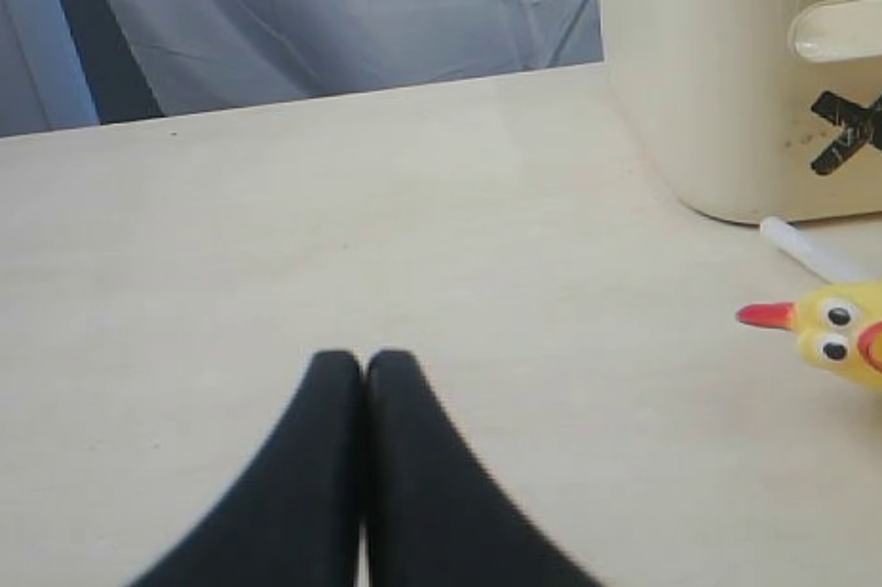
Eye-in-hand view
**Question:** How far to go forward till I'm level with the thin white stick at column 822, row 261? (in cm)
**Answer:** 29.3 cm.

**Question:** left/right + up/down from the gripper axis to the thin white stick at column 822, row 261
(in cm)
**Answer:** 21.3 cm to the right, 12.2 cm down.

